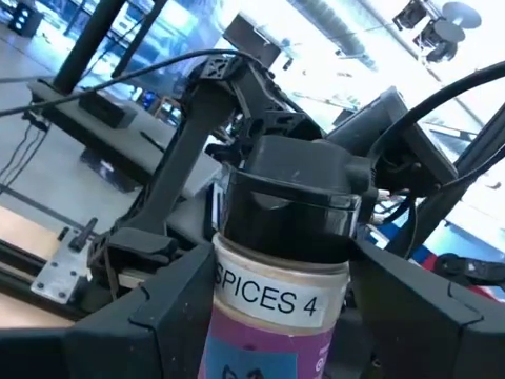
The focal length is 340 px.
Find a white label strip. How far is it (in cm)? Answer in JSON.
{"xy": [288, 304], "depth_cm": 9.5}
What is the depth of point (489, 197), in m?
3.507
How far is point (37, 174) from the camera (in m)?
2.360
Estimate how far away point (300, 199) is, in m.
0.093
